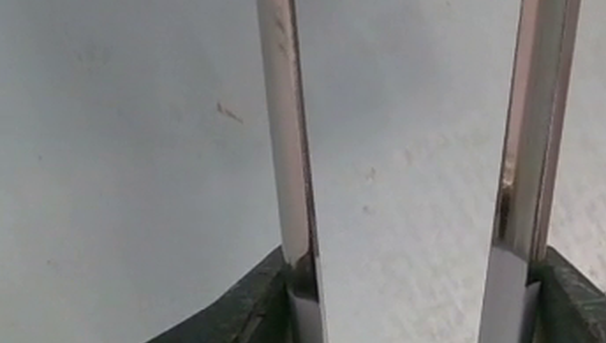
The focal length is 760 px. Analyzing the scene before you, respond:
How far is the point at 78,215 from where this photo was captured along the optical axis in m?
0.169

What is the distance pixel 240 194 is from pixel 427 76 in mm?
48

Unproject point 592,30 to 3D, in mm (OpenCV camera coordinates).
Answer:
(64, -31, 159)

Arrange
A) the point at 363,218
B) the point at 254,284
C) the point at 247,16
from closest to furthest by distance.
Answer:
the point at 254,284
the point at 247,16
the point at 363,218

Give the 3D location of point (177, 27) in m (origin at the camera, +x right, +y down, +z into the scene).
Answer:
(-0.024, -0.028, 0.154)

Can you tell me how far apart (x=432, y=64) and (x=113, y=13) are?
0.064 m

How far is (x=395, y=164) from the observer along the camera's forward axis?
0.556 ft

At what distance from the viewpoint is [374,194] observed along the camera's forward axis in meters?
0.172

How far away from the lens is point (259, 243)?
6.90 inches

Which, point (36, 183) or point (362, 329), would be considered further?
point (362, 329)

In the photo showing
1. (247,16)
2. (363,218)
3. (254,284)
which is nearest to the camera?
(254,284)

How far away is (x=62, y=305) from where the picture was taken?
0.178m

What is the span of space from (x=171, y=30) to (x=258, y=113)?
24 mm

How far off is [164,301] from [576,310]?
0.105 meters

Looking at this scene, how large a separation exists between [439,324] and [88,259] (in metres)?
0.084

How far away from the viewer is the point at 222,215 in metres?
0.172

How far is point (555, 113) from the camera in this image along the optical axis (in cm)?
16.6

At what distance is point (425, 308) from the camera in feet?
0.611

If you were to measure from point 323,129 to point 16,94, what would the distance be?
0.198 feet

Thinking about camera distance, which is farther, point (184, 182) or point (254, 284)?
point (184, 182)

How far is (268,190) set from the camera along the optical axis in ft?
0.558

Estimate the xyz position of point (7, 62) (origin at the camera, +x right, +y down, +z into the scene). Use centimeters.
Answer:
(-5.5, -2.1, 15.5)

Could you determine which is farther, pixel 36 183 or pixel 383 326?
pixel 383 326
